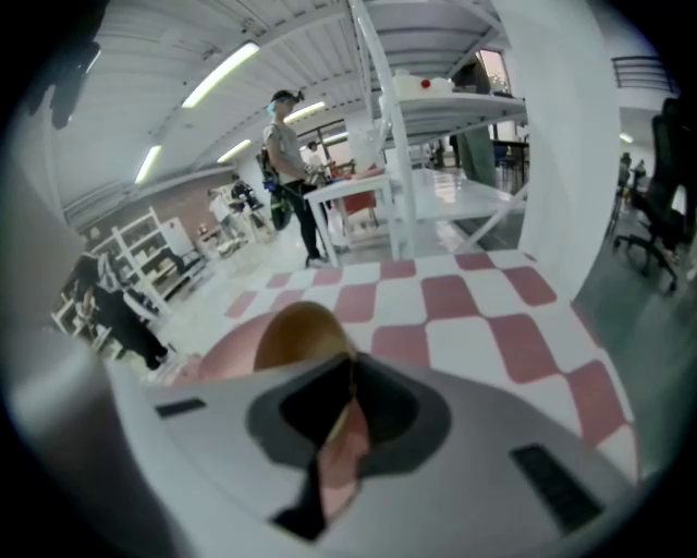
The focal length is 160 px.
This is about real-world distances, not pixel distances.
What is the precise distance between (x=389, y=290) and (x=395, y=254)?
1.04 metres

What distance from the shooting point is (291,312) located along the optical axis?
0.468 feet

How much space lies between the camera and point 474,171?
3.770 feet

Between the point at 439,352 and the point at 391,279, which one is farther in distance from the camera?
the point at 391,279

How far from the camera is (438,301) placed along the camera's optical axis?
0.21 meters

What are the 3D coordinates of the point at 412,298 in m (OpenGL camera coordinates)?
(0.084, -0.035, -0.227)

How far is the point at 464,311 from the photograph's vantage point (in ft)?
0.60

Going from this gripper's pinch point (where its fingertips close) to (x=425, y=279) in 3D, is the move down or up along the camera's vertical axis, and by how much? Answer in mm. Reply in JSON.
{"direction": "up", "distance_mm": 44}

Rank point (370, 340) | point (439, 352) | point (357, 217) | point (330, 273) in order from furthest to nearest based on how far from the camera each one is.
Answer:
point (357, 217) → point (330, 273) → point (370, 340) → point (439, 352)

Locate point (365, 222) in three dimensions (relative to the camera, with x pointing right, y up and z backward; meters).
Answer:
(0.187, 0.815, -2.538)

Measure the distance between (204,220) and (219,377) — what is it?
5.80 m

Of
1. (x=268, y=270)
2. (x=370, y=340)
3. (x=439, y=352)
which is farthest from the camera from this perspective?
(x=268, y=270)

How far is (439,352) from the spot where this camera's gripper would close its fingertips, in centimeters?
11.4

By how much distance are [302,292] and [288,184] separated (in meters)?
1.25

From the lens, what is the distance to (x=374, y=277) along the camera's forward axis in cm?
28.8

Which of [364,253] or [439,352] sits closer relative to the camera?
[439,352]

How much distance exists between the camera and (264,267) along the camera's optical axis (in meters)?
2.20

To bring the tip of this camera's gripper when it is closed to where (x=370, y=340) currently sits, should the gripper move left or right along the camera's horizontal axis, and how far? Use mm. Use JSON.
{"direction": "right", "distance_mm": 28}

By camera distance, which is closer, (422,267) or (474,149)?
(422,267)

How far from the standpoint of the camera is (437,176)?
1.29 m

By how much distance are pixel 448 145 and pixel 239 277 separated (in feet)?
20.99

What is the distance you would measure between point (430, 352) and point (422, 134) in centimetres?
145.5

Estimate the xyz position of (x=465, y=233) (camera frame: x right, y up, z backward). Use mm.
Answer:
(976, 351, -1248)

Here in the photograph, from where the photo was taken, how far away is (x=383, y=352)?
0.569 feet

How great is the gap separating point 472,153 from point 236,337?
1.84 metres

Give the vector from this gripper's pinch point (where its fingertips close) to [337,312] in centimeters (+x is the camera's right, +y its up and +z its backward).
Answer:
(-1.8, -0.5, -13.8)

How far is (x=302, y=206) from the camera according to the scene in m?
1.30
